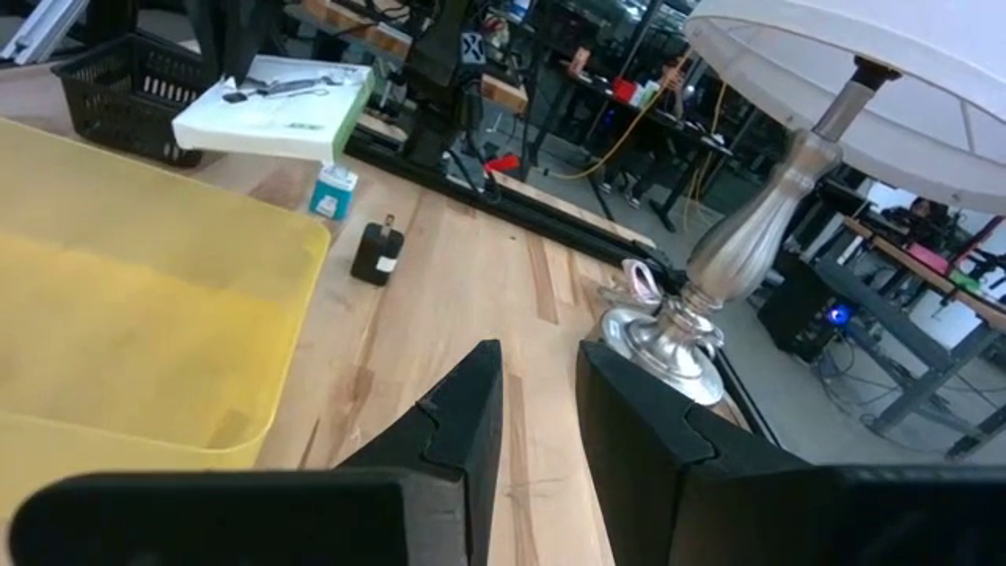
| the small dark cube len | 5.7cm |
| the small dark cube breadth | 3.0cm |
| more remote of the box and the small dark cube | the small dark cube |
